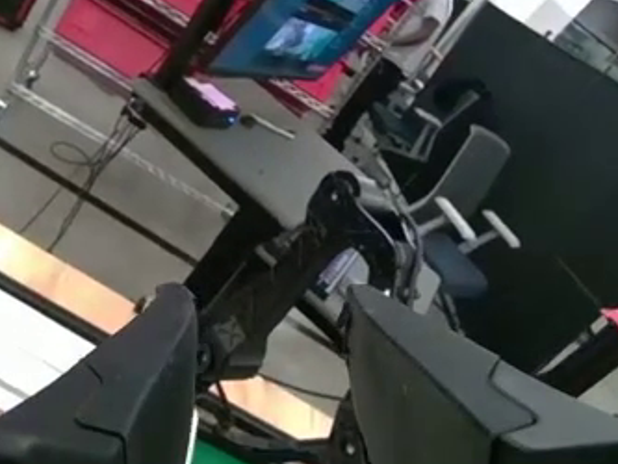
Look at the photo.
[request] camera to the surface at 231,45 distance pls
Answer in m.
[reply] 1.069 m from the camera.
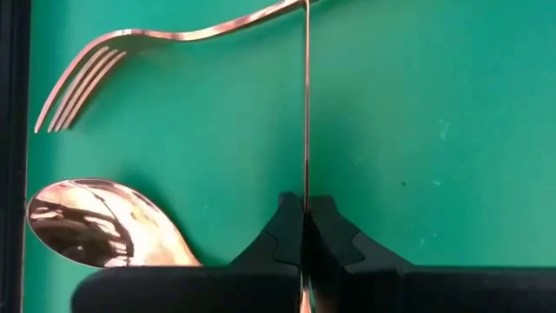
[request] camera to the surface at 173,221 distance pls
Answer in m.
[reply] 0.104 m from the camera.
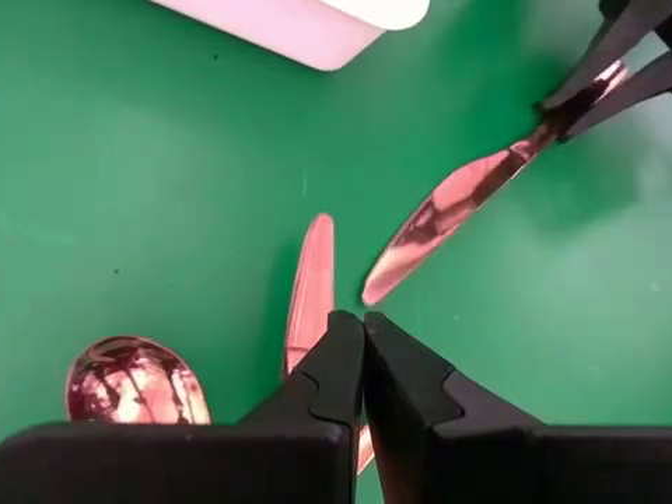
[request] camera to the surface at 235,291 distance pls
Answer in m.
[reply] 0.158 m from the camera.
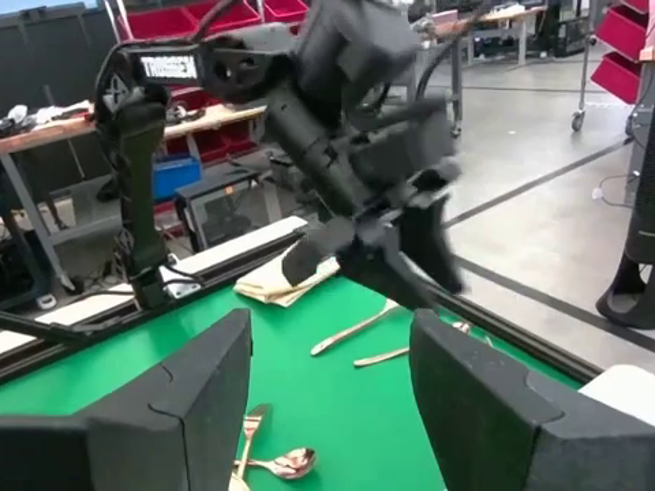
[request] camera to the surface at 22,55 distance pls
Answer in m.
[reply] 3.473 m from the camera.
